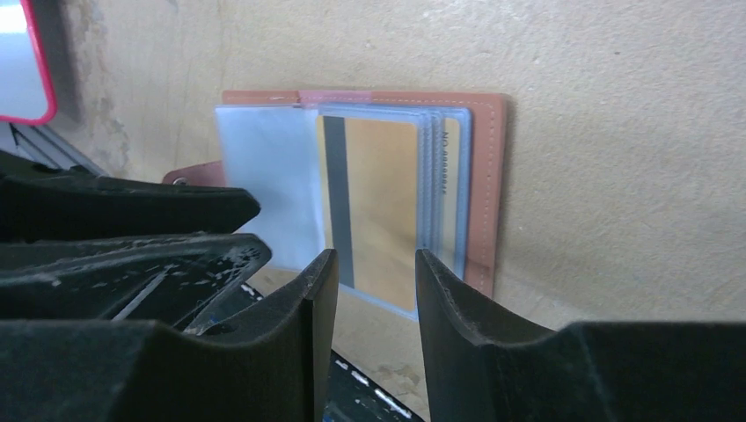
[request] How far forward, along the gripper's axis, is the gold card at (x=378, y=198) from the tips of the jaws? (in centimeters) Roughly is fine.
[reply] 3
